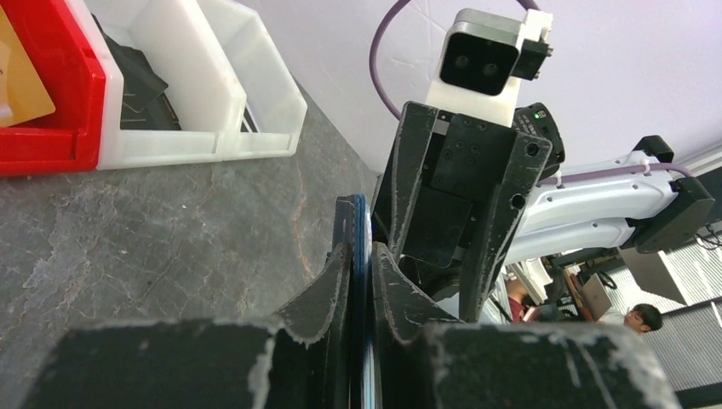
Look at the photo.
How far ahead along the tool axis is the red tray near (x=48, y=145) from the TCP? Approx. 9.4 cm
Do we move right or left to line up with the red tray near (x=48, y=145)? Left
